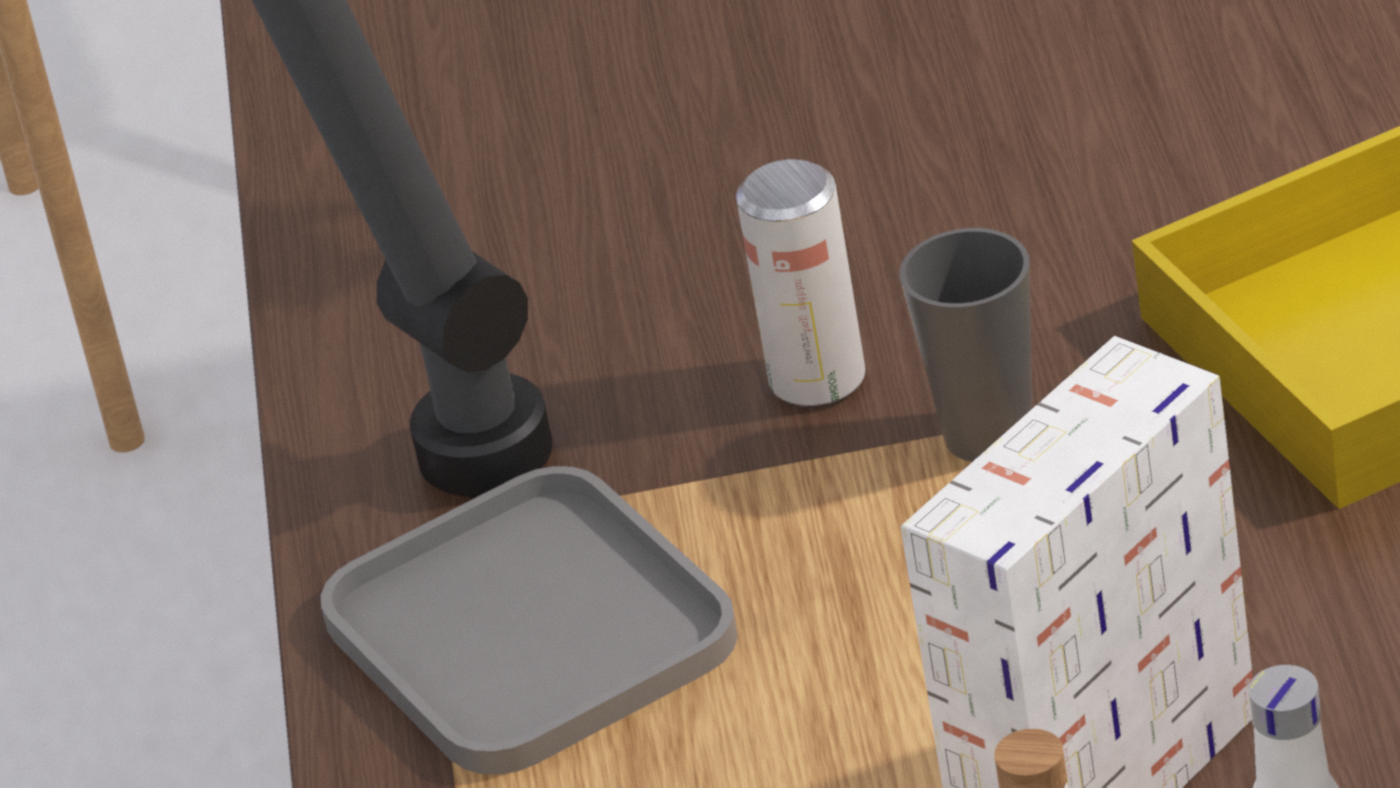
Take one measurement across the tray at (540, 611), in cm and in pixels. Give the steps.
Real span ≈ 17.3 cm
Endpoints: (386, 693), (670, 542)
Apparent span = √((670 − 386)² + (693 − 542)²) = 322 px
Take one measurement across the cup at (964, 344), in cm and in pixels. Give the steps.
Real span ≈ 5.9 cm
Endpoints: (921, 357), (1030, 327)
Apparent span = √((1030 − 921)² + (357 − 327)²) = 113 px
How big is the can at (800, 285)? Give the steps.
Real span ≈ 14.0 cm
Endpoints: (781, 161), (820, 406)
Apparent span = √((820 − 781)² + (406 − 161)²) = 248 px
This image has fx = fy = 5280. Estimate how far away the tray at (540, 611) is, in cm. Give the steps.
Distance from the camera = focal length × real span ÷ apparent span = 5280 × 17.3 ÷ 322 = 283.7 cm
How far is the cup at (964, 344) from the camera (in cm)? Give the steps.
Distance from the camera = focal length × real span ÷ apparent span = 5280 × 5.9 ÷ 113 = 275.7 cm
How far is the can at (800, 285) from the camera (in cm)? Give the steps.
Distance from the camera = focal length × real span ÷ apparent span = 5280 × 14.0 ÷ 248 = 298.1 cm
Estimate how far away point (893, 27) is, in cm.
315.2
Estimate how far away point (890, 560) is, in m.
2.761
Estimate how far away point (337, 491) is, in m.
2.877
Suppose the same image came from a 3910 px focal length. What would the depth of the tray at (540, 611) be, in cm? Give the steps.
Distance from the camera = focal length × real span ÷ apparent span = 3910 × 17.3 ÷ 322 = 210.1 cm
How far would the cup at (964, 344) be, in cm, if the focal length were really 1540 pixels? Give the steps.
Distance from the camera = focal length × real span ÷ apparent span = 1540 × 5.9 ÷ 113 = 80.4 cm
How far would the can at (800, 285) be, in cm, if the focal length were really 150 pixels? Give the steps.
Distance from the camera = focal length × real span ÷ apparent span = 150 × 14.0 ÷ 248 = 8.5 cm
